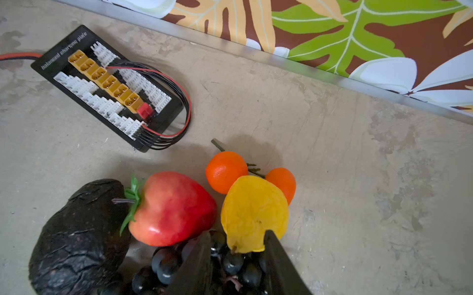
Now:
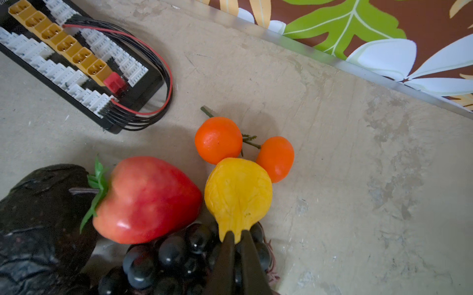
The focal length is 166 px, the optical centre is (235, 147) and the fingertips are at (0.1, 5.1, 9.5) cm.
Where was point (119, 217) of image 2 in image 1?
[150, 223]
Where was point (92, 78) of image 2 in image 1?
[127, 108]
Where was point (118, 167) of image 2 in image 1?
[149, 181]
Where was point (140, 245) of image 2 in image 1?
[165, 247]
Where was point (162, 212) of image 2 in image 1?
[184, 220]
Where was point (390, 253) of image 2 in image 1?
[402, 265]
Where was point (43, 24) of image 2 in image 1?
[93, 68]
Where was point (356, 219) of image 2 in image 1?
[364, 229]
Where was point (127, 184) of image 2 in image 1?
[157, 195]
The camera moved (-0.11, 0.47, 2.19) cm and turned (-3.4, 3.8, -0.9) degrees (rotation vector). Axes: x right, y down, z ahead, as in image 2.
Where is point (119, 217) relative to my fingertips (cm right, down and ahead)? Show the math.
In image 1: (150, 223)
Lens distortion: small
Corrected for the turn = (150, 223) rotated by (3.4, -3.8, 0.9) degrees = (137, 213)
Parallax in x = 137 - 119 = 18 px
Pixels from centre = 137 - 235 = -98 px
Depth = (focal length × move right - pixels from centre × move ahead) / parallax = (166 × (-0.11) - (-98) × 2.19) / 18 = (-18.26 - (-214.62)) / 18 = 196.36 / 18 = 10.9 cm
Right of the camera ≈ -7.6 cm
Down from the camera ≈ 4.3 cm
From the fingertips = (right, down, depth) - fingertips = (-7.6, 4.3, 10.9) - (0.1, 5.1, 9.5) = (-7.7, -0.8, 1.4) cm
Between the fingers? no
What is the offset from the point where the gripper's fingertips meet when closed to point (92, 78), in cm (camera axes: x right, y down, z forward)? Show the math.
In image 1: (127, 108)
Lens distortion: small
Corrected for the turn = (127, 108) rotated by (3.4, -3.8, 0.9) degrees = (109, 93)
Parallax in x = 109 - 92 = 17 px
Pixels from centre = 109 - 235 = -126 px
Depth = (focal length × move right - pixels from centre × move ahead) / parallax = (166 × (-0.11) - (-126) × 2.19) / 17 = (-18.26 - (-275.94)) / 17 = 257.68 / 17 = 15.2 cm
Right of the camera ≈ -13.1 cm
Down from the camera ≈ -5.9 cm
From the fingertips = (right, down, depth) - fingertips = (-13.1, -5.9, 15.2) - (0.1, 5.1, 9.5) = (-13.2, -11.0, 5.7) cm
Between the fingers? no
